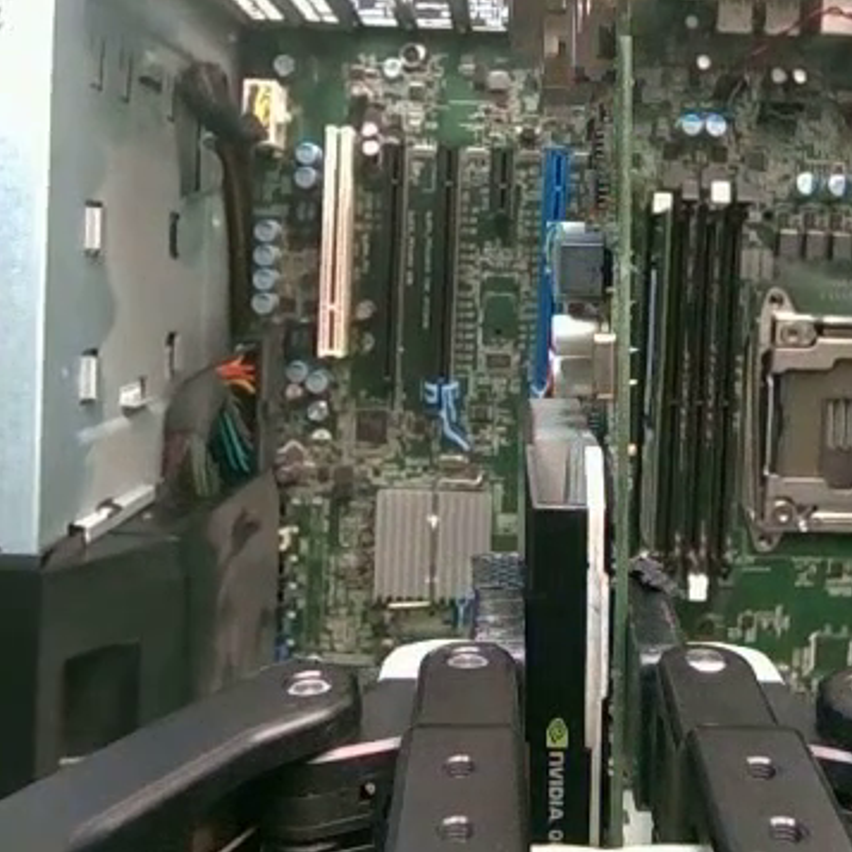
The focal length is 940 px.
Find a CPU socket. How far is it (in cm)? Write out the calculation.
Position in the image: (838, 385)
Edge pixels: (836, 533), (844, 318)
Size in pixels = sqrt((844 - 836)^2 + (533 - 318)^2) = 215 px
Physical size ≈ 8.3 cm
Distance = focal length * physical size / size in pixels = 940 * 8.3 / 215 = 36.3 cm
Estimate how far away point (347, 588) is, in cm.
36.3
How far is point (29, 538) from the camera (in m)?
0.22
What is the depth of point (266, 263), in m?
0.35
